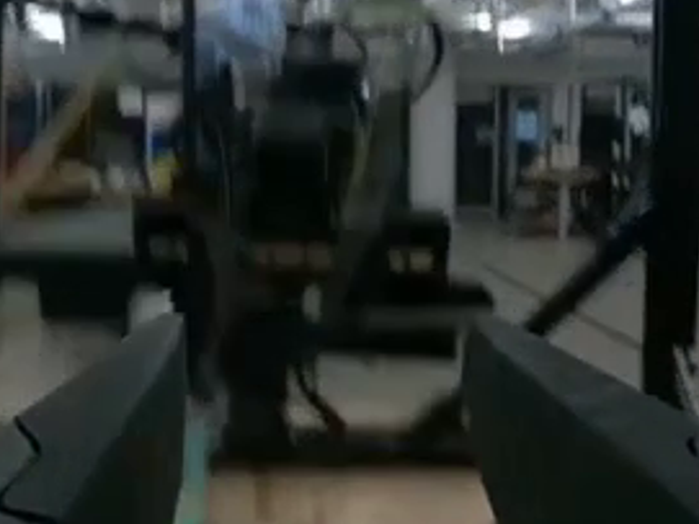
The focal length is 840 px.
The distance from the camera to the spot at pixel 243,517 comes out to 53.1 cm.
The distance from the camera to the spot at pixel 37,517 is 5.7 cm.
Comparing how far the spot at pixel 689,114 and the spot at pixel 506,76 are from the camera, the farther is the spot at pixel 506,76.
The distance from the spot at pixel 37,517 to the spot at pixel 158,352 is 3.4 cm.
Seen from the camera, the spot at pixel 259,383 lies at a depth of 71.1 cm.
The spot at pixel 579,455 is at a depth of 8.0 cm.
